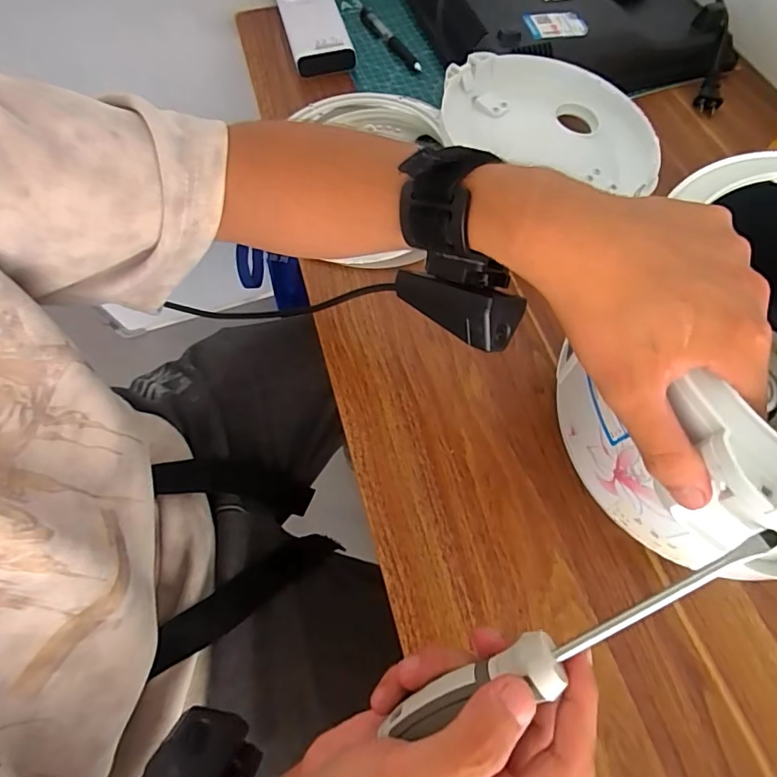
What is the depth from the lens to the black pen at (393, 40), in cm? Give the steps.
Edges: (359, 10), (421, 74)
Actual size across the view ≈ 10.7 cm
Apparent size = √((421 − 359)² + (74 − 10)²) = 89 px
Focal length ≈ 490 px
Depth = focal length × actual size ÷ apparent size = 490 × 10.7 ÷ 89 = 58.9 cm
